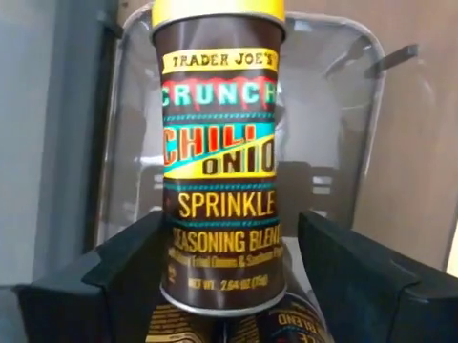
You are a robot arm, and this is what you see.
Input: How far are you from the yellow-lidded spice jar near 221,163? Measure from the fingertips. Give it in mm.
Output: 30 mm
